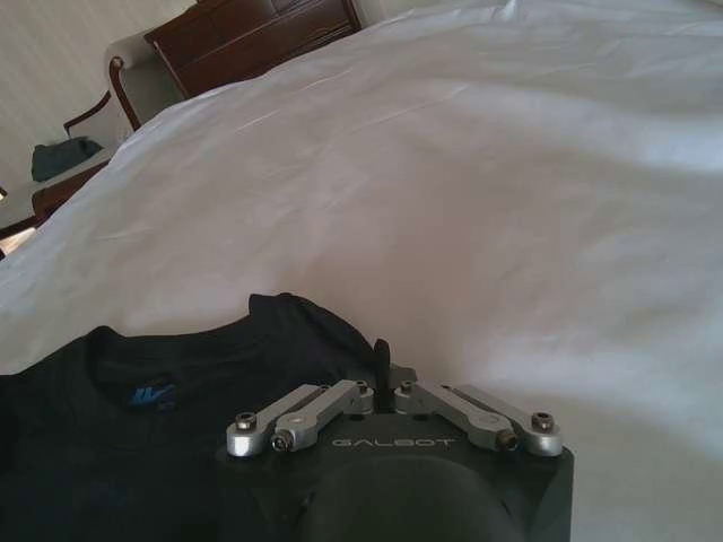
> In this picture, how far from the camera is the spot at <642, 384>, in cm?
17.6 cm.
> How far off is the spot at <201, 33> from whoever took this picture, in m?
2.473 m.
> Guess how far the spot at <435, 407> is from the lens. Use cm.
15.0 cm.
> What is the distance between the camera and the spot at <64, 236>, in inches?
25.9 in.
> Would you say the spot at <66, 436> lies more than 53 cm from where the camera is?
No.
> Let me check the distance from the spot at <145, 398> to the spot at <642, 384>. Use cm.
28.4 cm.
